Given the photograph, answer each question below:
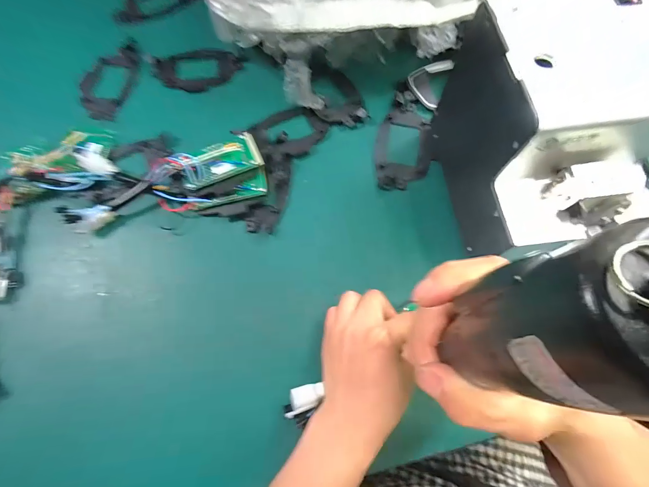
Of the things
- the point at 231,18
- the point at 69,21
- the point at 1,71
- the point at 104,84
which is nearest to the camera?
the point at 231,18

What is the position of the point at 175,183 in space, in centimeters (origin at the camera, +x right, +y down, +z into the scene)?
(-15.9, -6.5, 33.9)

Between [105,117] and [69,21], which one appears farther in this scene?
[69,21]

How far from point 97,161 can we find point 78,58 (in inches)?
19.05

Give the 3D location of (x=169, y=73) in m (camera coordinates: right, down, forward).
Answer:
(-0.200, -0.219, 0.407)

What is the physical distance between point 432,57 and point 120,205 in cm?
35.9

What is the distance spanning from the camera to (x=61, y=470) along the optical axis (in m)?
0.316

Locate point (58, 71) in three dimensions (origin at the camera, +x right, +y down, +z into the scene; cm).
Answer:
(-50.8, -32.9, 60.4)

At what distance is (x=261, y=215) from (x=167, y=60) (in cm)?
26.5

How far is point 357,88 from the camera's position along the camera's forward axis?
0.397 meters

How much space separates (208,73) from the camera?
0.405 meters

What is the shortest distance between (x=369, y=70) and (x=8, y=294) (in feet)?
1.519

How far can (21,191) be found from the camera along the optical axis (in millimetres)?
345

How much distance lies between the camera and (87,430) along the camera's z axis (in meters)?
0.343

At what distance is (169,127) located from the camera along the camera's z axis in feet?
1.238

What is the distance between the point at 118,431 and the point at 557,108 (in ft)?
1.893

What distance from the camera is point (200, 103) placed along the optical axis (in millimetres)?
394

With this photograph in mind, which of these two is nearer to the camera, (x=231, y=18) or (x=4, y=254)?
(x=4, y=254)

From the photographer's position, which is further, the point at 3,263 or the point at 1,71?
the point at 1,71

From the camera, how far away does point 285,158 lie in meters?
0.352

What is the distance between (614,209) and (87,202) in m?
0.482

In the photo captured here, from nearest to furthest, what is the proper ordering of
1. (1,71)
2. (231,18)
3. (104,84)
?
(231,18), (104,84), (1,71)

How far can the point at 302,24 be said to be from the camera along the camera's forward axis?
327mm
